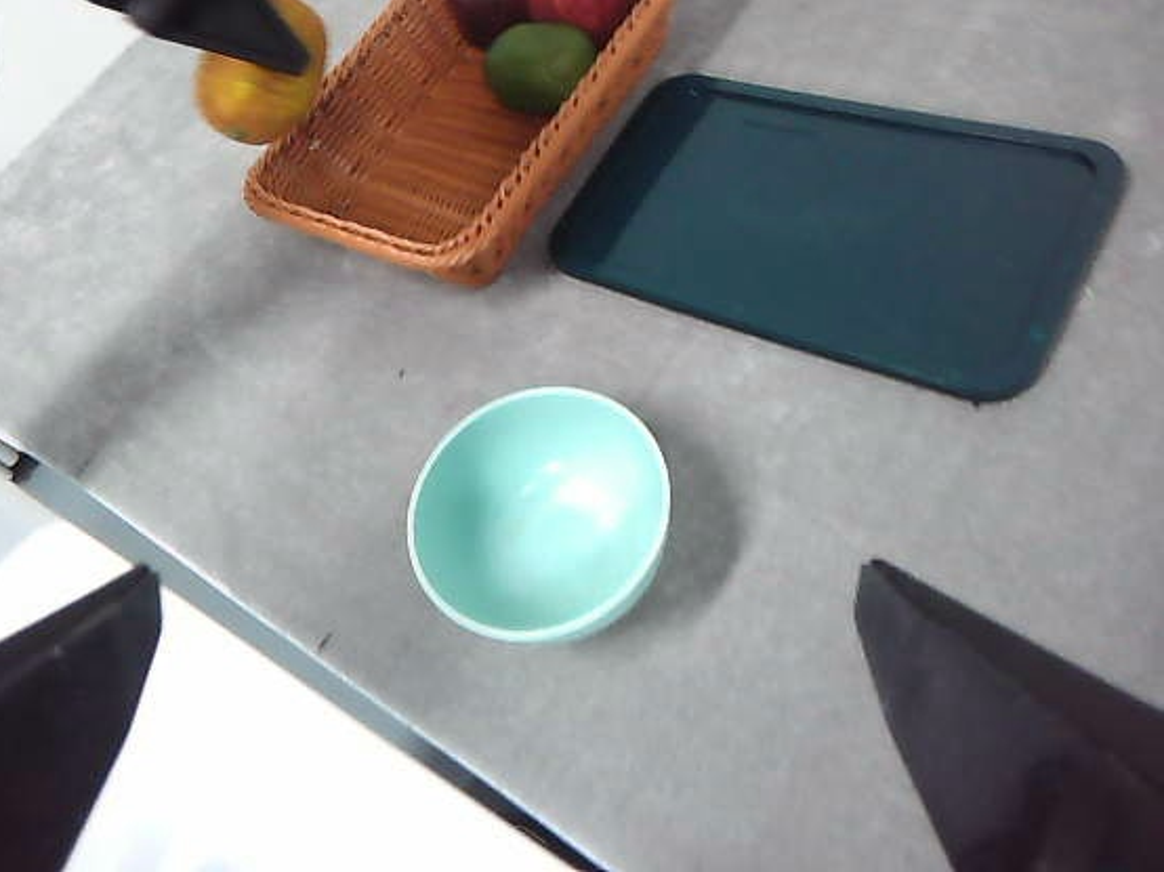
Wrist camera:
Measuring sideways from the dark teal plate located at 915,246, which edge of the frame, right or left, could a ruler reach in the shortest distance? right
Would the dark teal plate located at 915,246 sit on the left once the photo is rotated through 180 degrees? yes
